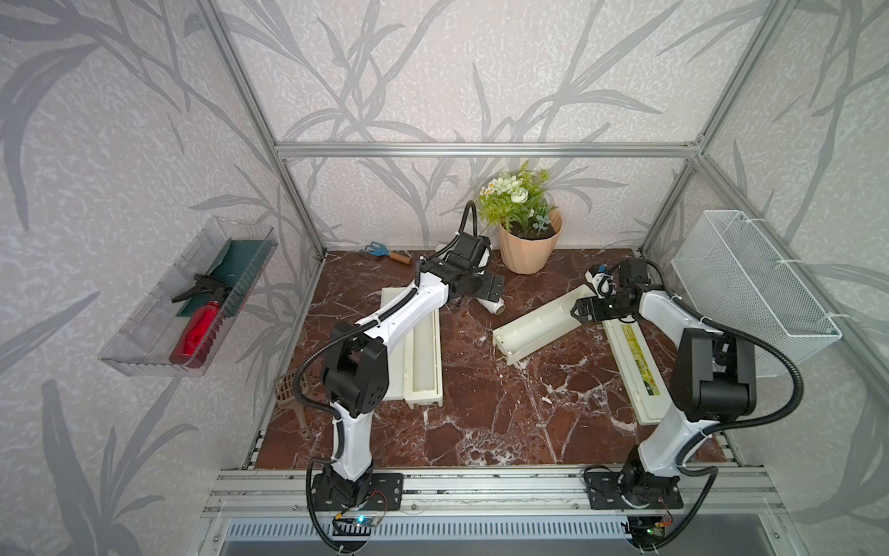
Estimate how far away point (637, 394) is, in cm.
87.0
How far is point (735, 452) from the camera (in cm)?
84.8
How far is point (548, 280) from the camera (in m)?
1.15
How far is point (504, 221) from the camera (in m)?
1.02
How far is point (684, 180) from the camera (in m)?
1.02
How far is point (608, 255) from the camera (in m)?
1.22
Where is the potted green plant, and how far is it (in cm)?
(516, 202), 94.1 cm
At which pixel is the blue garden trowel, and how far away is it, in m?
(373, 249), 1.238 m
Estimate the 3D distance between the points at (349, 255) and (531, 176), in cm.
68.8
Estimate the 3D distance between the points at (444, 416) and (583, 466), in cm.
34.6
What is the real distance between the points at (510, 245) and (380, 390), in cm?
64.6
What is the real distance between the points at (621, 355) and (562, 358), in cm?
16.0
